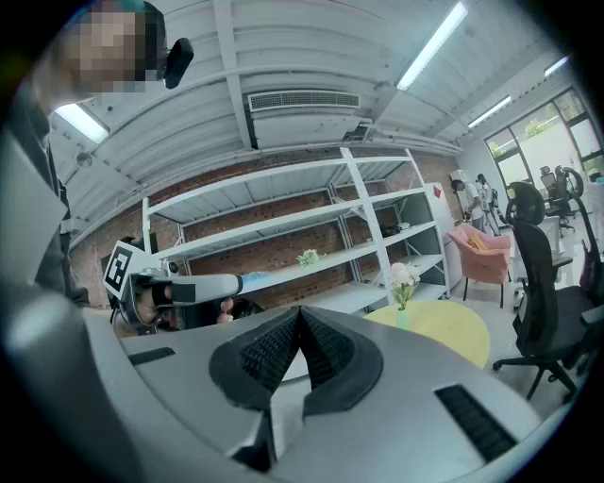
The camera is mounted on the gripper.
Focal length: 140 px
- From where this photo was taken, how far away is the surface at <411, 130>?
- ~2.13 m.
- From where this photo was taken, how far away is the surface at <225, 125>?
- ~1.35 m.
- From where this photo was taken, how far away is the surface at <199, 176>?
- ~1.61 m.
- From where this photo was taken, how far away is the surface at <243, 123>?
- ~1.27 m.
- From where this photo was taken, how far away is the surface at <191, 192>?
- ~0.96 m.
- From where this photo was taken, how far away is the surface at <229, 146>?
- ~1.69 m.
